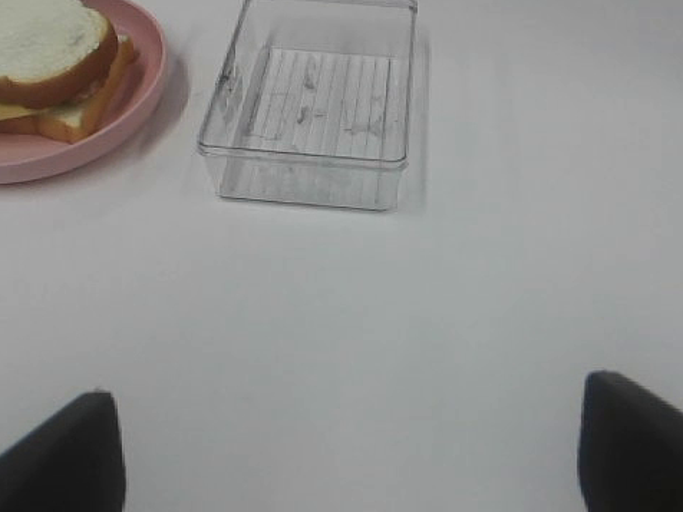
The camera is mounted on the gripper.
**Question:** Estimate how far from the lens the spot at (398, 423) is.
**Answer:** 0.382 m or so.

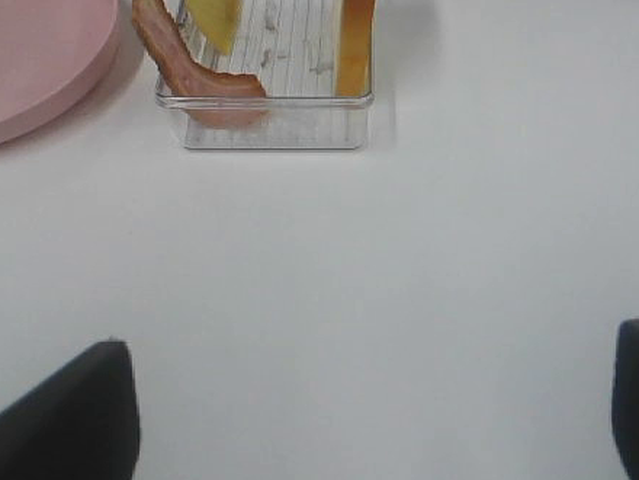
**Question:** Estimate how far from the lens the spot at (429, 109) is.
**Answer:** 0.494 m or so.

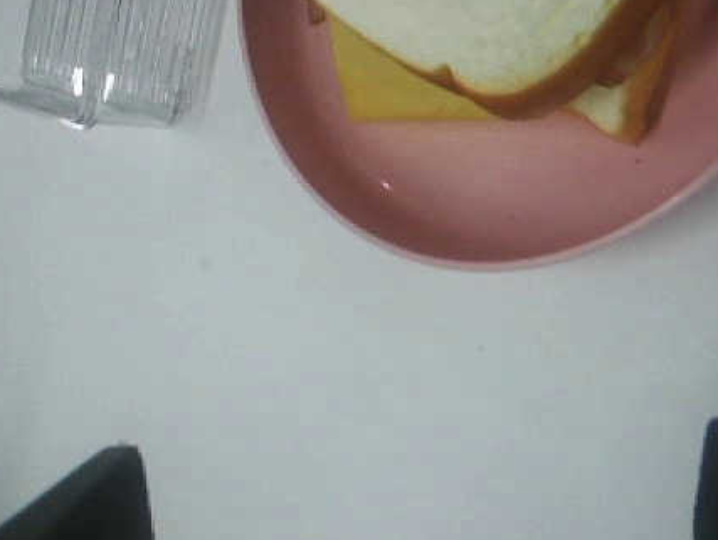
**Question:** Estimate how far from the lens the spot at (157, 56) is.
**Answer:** 0.386 m or so.

